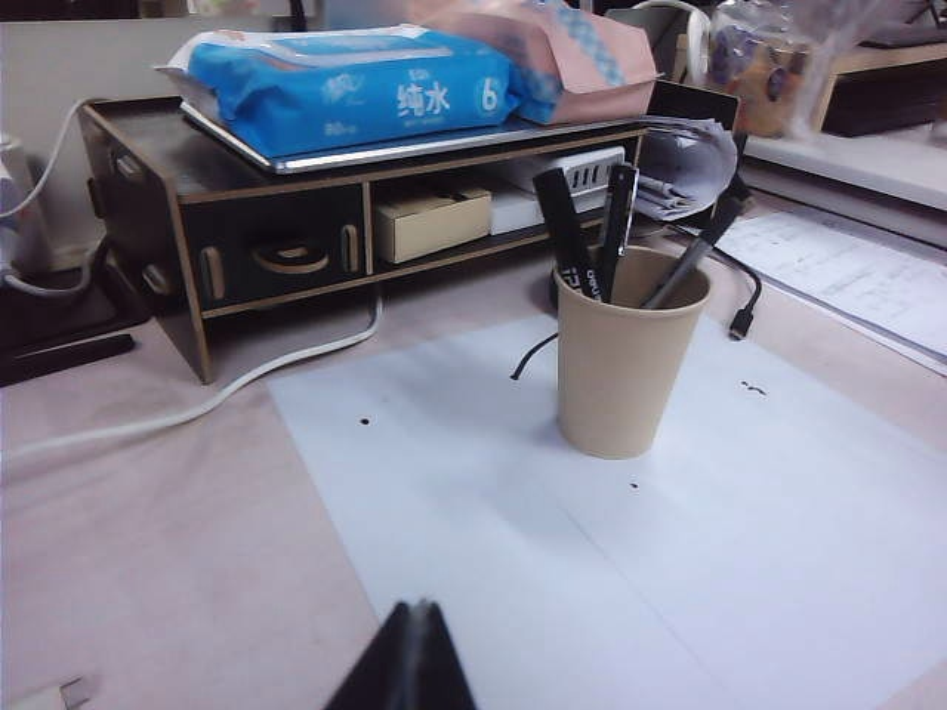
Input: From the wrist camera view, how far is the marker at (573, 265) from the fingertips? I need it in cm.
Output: 24.4
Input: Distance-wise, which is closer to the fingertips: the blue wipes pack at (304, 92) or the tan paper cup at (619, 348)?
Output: tan paper cup
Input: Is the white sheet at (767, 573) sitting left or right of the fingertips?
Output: right
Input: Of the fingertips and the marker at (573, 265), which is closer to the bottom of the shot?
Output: the fingertips
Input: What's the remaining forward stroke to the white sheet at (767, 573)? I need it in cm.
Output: 14.7
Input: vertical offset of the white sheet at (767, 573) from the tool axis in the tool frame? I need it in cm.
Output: 14.4 down
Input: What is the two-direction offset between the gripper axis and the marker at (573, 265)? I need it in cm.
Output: 4.9 to the right, then 3.7 down
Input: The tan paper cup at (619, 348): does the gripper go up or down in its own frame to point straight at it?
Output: down
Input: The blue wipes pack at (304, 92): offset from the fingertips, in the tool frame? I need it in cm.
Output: 9.0 to the left, then 2.9 up, then 31.4 forward
